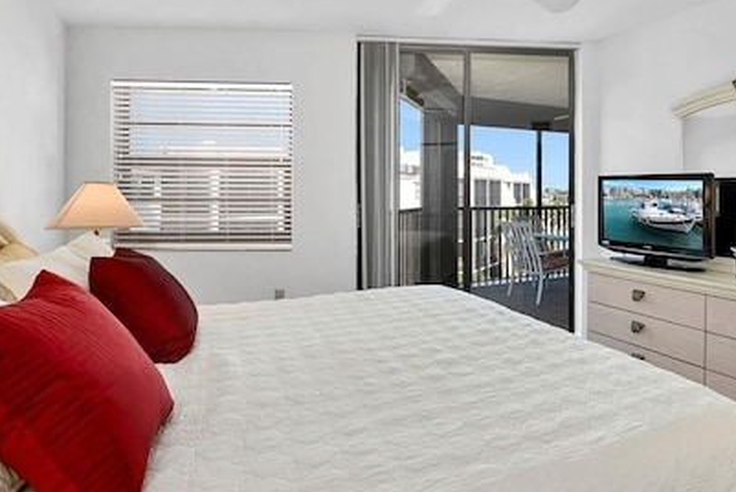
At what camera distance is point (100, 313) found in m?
1.32

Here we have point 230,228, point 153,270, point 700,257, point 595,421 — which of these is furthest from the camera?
point 230,228

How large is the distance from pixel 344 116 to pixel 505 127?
1.35 meters

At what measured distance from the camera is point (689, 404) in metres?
1.22

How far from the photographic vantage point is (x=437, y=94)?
437 cm

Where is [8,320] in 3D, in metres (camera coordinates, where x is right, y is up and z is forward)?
(-0.61, -0.13, 1.01)

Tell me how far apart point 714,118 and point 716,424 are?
2665 millimetres

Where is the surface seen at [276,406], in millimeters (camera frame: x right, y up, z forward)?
(-216, -389, 1350)

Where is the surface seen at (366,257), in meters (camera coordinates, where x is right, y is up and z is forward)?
(0.00, -0.09, 4.21)

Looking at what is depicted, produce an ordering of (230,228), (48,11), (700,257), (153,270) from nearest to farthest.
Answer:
(153,270)
(700,257)
(48,11)
(230,228)

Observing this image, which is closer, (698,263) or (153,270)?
(153,270)

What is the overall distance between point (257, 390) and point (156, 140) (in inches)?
121

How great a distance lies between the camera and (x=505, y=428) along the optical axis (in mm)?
1157

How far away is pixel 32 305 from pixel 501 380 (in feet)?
3.58

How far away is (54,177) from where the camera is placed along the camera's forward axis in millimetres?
3680

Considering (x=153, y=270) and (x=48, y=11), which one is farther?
(x=48, y=11)

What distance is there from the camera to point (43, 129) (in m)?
3.42

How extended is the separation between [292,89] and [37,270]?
8.66ft

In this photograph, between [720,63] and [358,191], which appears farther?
[358,191]

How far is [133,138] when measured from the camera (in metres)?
4.05

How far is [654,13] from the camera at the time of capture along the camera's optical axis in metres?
3.38

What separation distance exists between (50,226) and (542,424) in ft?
8.75

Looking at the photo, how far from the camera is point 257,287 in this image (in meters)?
4.08
